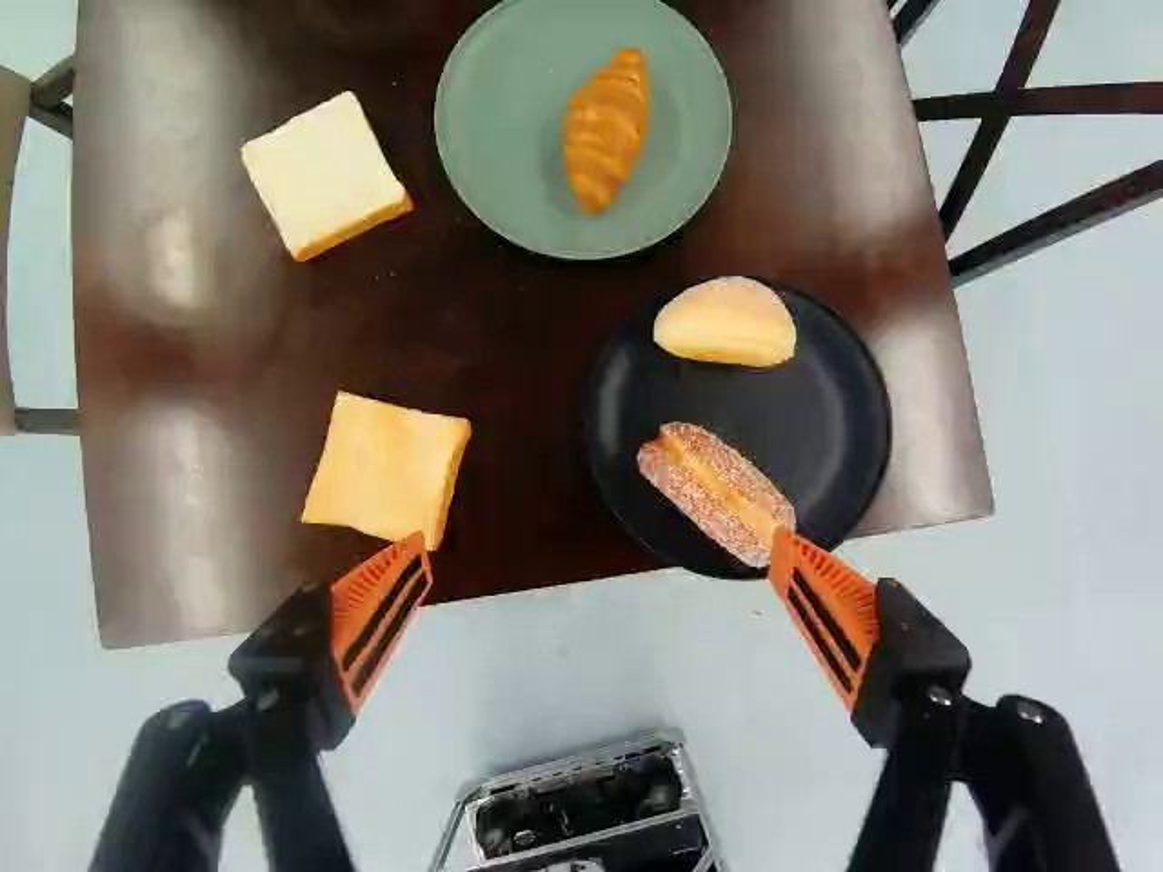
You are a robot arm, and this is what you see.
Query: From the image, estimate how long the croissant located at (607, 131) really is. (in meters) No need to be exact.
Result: It's 0.11 meters long.
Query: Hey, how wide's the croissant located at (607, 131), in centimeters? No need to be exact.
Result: About 7 centimeters, judging by the image.
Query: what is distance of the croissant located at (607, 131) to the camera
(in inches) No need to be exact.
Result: The camera is 14 inches from the croissant located at (607, 131).
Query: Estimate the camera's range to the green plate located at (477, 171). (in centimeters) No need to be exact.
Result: Roughly 38 centimeters from the viewpoint.
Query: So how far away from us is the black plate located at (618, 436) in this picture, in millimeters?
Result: 374 millimeters from the camera.
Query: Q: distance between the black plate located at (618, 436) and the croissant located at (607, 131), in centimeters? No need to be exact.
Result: Around 24 centimeters, point to point.
